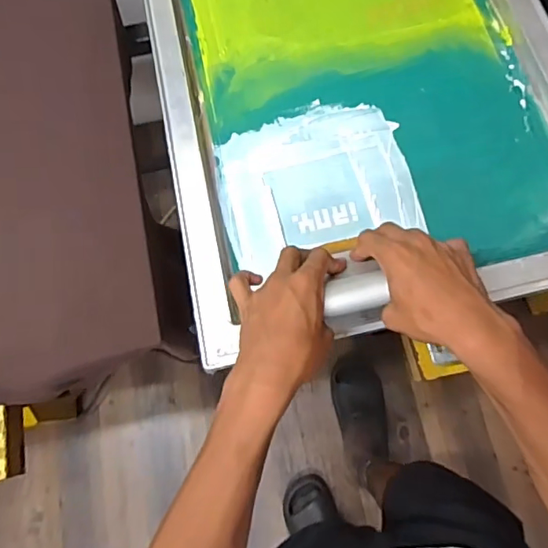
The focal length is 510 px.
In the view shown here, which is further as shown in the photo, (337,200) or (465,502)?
(465,502)

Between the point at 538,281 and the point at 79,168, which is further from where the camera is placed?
the point at 79,168

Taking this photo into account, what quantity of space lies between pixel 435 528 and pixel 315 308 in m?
0.365

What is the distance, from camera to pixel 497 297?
1.720 ft

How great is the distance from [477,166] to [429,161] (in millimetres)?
54

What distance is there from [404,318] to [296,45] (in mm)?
396

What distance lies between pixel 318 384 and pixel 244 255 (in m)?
0.869

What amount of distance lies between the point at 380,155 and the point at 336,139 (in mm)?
54

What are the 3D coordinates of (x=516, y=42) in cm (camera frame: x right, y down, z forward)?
(29.4, -28.2, 59.0)

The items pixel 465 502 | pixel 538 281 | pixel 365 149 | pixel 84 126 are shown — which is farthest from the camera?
pixel 465 502

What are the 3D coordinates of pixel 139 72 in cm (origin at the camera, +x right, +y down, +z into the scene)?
(-19.2, -29.1, 70.2)

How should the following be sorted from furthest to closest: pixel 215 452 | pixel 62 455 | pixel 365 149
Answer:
pixel 62 455
pixel 365 149
pixel 215 452

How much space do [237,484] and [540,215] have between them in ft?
1.362

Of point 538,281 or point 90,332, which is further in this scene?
point 90,332

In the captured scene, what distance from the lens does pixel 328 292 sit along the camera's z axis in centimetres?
44.7

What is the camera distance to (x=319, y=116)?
0.590 m

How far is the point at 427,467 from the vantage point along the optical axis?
2.864ft

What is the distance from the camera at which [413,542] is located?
62.0cm

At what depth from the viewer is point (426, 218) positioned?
563 mm

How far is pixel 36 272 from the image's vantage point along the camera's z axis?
0.580m

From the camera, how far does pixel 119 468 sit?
4.547ft

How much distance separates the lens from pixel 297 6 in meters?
0.633

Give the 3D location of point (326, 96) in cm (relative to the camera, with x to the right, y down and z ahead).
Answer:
(6.4, -21.8, 59.8)
